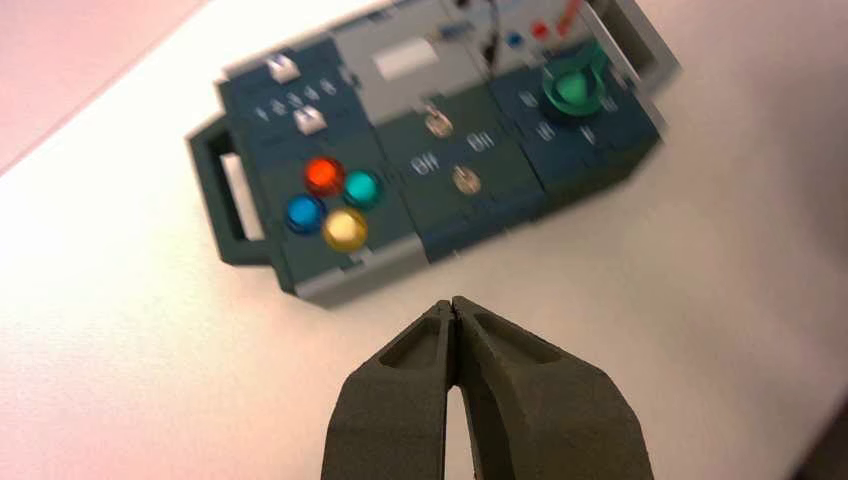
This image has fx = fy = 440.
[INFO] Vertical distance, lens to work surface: 39.4cm.
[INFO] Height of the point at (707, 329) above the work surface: 0.0cm.
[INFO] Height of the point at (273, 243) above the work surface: 8.8cm.
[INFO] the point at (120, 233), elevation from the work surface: 0.0cm.
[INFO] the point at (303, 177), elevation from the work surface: 8.8cm.
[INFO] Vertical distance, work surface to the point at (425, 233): 8.6cm.
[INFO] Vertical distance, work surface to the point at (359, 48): 8.5cm.
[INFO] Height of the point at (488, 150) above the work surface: 8.6cm.
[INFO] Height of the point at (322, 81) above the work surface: 8.6cm.
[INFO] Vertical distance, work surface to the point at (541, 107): 8.8cm.
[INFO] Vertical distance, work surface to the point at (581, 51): 8.6cm.
